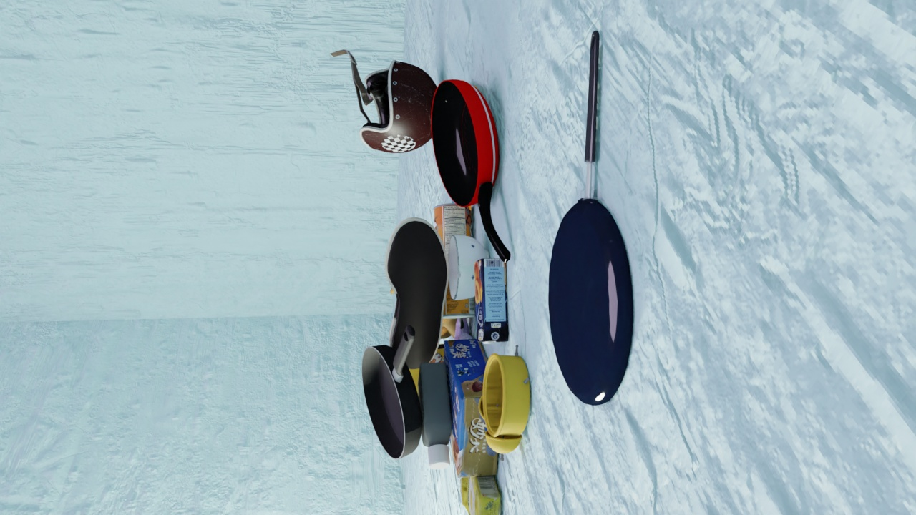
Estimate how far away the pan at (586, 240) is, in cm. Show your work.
Opposite edges: (593, 32), (593, 405)
Physical size across the line of sight ≈ 36.0 cm
Size in pixels = 405 − 32 = 373 px
Focal length ≈ 660 px
Distance from the camera = focal length × physical size / size in pixels = 660 × 36.0 / 373 = 63.7 cm
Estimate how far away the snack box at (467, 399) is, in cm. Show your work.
Opposite edges: (462, 339), (478, 476)
Physical size across the line of sight ≈ 24.0 cm
Size in pixels = √((478 − 462)² + (476 − 339)²) = 138 px
Distance from the camera = focal length × physical size / size in pixels = 660 × 24.0 / 138 = 114.8 cm
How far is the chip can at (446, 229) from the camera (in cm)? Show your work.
Opposite edges: (451, 203), (462, 316)
Physical size across the line of sight ≈ 22.0 cm
Size in pixels = √((462 − 451)² + (316 − 203)²) = 114 px
Distance from the camera = focal length × physical size / size in pixels = 660 × 22.0 / 114 = 127.4 cm
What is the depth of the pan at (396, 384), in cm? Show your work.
Opposite edges: (387, 345), (397, 458)
Physical size across the line of sight ≈ 19.3 cm
Size in pixels = √((397 − 387)² + (458 − 345)²) = 113 px
Distance from the camera = focal length × physical size / size in pixels = 660 × 19.3 / 113 = 112.7 cm
